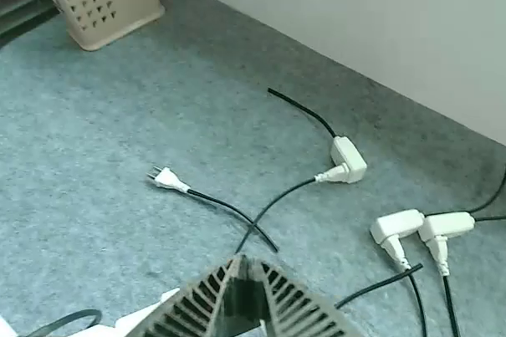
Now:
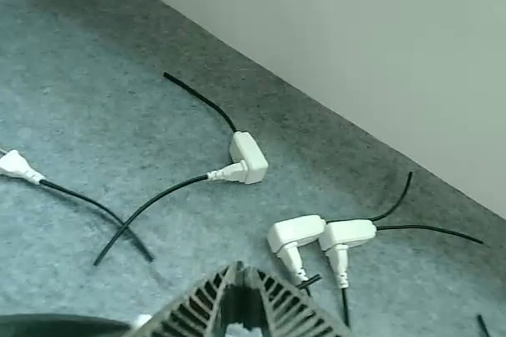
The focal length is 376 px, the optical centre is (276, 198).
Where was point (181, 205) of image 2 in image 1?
[295, 204]
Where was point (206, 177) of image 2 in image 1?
[313, 180]
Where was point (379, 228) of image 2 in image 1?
[478, 219]
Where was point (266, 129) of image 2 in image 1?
[361, 130]
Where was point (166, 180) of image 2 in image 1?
[280, 184]
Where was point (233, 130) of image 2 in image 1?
[332, 134]
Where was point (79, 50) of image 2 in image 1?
[199, 77]
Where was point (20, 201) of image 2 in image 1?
[175, 206]
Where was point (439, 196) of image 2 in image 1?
out of view
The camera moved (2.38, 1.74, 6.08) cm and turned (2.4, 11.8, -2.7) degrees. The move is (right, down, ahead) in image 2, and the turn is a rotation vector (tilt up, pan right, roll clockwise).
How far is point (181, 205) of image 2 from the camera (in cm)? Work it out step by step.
In image 1: (295, 204)
Lens distortion: small
With the camera's turn undone = (295, 204) rotated by (-2.4, -11.8, 2.7) degrees = (216, 219)
Parallax in x = 216 - 181 = 35 px
Pixels from centre = 216 - 276 = -60 px
Depth = (focal length * move right - pixels from centre * move ahead) / parallax = (376 * 2.38 - (-60) * 6.08) / 35 = (894.88 - (-364.8)) / 35 = 1259.68 / 35 = 36.0 cm
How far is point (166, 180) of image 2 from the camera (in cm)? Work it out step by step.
In image 1: (280, 184)
Lens distortion: small
With the camera's turn undone = (280, 184) rotated by (-2.4, -11.8, 2.7) degrees = (202, 198)
Parallax in x = 202 - 166 = 36 px
Pixels from centre = 202 - 276 = -74 px
Depth = (focal length * move right - pixels from centre * move ahead) / parallax = (376 * 2.38 - (-74) * 6.08) / 36 = (894.88 - (-449.92)) / 36 = 1344.8 / 36 = 37.4 cm
